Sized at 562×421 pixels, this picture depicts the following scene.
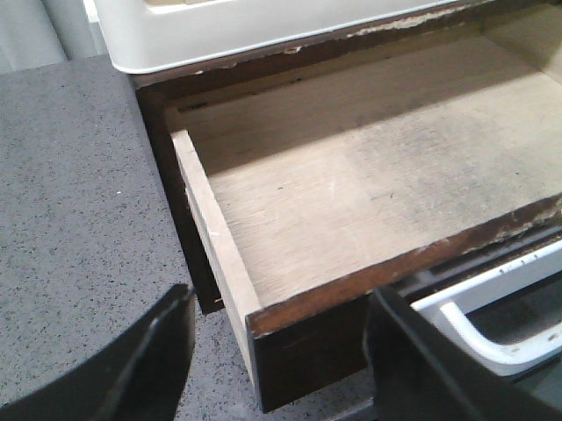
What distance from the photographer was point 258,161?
0.30 metres

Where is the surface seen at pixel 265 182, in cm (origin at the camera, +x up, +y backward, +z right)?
(0.5, -28.6, -1.1)

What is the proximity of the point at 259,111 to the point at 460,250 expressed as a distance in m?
0.21

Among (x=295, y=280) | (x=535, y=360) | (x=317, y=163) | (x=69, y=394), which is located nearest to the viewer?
(x=69, y=394)

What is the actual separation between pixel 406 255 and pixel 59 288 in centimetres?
32.8

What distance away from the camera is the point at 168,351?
87 millimetres

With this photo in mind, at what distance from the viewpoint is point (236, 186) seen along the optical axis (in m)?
0.28

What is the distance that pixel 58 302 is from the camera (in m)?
0.37

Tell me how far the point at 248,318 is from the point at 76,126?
1.623ft

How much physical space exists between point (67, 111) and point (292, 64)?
45.1 centimetres

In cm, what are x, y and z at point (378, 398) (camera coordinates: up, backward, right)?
(-4.7, -9.8, 2.2)

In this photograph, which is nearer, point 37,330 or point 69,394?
point 69,394

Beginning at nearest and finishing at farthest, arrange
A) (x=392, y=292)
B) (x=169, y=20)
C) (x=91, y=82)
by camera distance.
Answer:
(x=392, y=292)
(x=169, y=20)
(x=91, y=82)

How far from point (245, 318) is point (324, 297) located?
0.091 ft

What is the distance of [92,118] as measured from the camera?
56.3 centimetres

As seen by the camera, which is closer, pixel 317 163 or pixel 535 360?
pixel 535 360

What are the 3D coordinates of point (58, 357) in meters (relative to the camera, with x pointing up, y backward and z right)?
(-0.127, -0.331, -0.170)

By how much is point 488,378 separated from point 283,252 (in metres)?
0.18

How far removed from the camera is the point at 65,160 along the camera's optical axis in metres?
0.50

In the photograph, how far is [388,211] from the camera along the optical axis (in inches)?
10.76

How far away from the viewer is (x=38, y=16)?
0.62m

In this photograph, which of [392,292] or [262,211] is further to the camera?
[262,211]

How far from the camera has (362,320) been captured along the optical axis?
16.4 cm
